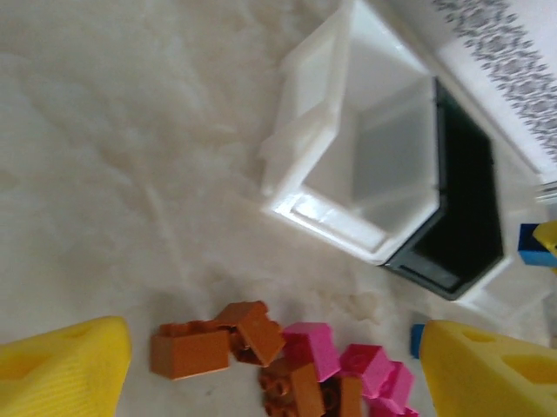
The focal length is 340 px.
Direction to move the gripper sideways, away from the orange-brown lego at pixel (194, 347): right.
Left/right direction to push the orange-brown brick at pixel (291, 386) to the orange-brown lego at pixel (194, 347): left.
